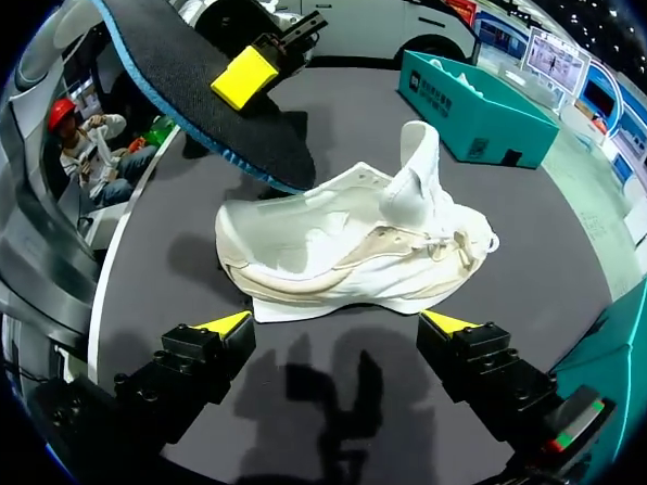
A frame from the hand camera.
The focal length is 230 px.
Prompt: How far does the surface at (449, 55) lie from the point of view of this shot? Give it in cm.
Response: 170.0cm

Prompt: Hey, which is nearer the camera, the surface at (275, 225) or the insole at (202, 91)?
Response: the insole at (202, 91)

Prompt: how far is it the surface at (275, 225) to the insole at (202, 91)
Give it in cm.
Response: 13.2cm

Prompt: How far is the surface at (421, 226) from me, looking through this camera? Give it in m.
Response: 0.159m

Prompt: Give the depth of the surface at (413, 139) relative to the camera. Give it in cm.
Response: 13.5cm

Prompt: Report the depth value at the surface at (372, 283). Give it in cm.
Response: 17.4cm

